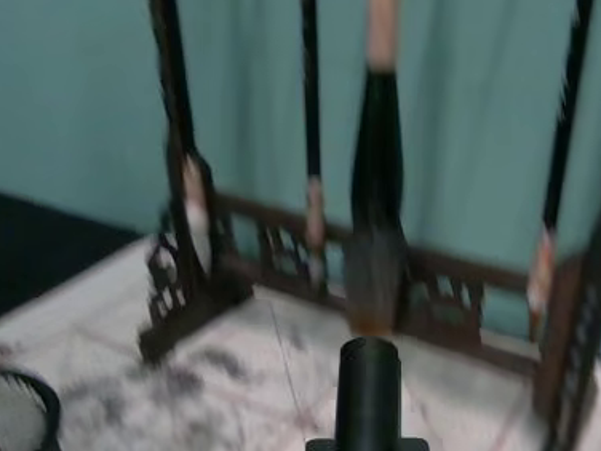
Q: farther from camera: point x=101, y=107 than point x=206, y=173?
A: yes
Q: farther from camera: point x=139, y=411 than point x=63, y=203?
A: no
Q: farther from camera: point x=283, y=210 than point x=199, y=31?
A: no
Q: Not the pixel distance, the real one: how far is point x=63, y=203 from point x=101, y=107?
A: Approximately 5.6 inches.
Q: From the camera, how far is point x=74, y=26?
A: It's about 21.4 inches away.
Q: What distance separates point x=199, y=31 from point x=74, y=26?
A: That's roughly 5.3 inches.
